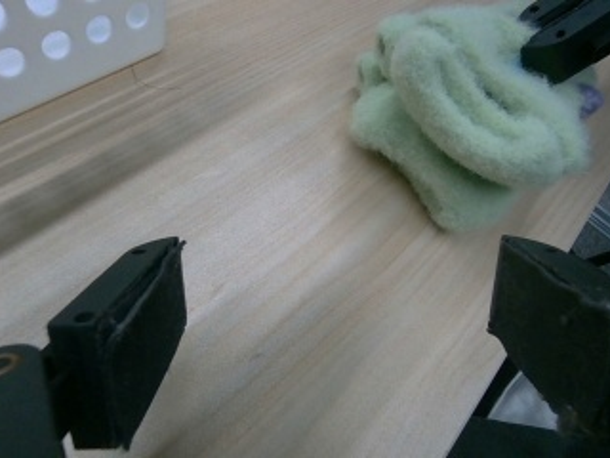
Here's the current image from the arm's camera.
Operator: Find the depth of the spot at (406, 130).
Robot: Estimated at 0.151 meters.
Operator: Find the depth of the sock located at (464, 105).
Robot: Estimated at 0.133 meters.
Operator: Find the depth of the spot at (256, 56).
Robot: Estimated at 0.182 meters.
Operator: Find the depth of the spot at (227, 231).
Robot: Estimated at 0.137 meters.
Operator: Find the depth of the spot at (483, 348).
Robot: Estimated at 0.139 meters.
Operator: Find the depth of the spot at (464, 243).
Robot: Estimated at 0.159 meters.
